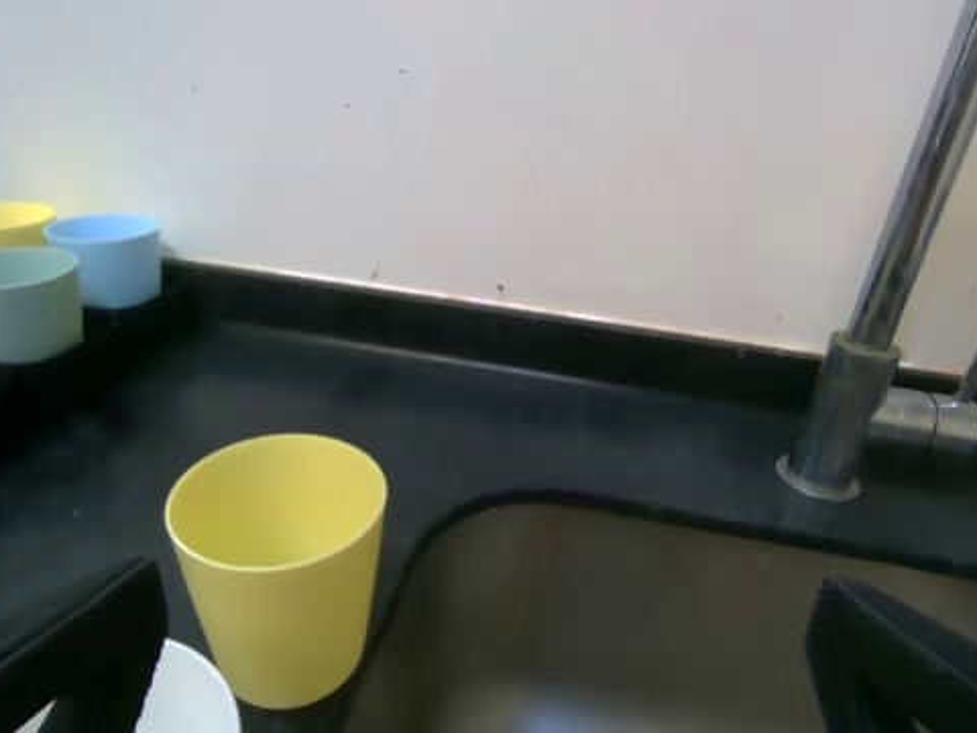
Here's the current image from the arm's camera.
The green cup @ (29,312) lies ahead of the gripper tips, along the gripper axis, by 27.9 centimeters.
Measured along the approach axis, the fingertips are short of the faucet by 24.0 centimeters.
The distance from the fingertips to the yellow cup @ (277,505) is 19.3 centimeters.
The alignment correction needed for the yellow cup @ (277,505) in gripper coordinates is 9.0 centimeters to the left and 10.2 centimeters down.
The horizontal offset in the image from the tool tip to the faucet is 19.5 centimeters to the right.
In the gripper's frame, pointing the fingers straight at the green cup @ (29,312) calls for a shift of 27.6 centimeters to the left and 7.8 centimeters down.
